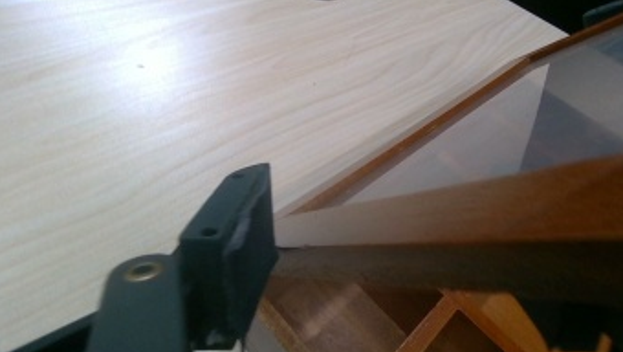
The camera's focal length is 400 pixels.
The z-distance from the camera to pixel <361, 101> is 32 centimeters.
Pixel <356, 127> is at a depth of 30 centimeters.
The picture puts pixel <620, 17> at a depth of 24 centimeters.
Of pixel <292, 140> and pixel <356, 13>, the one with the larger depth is pixel <356, 13>.
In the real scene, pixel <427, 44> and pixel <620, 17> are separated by 18 centimeters, point to point.
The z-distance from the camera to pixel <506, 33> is 45 centimeters.
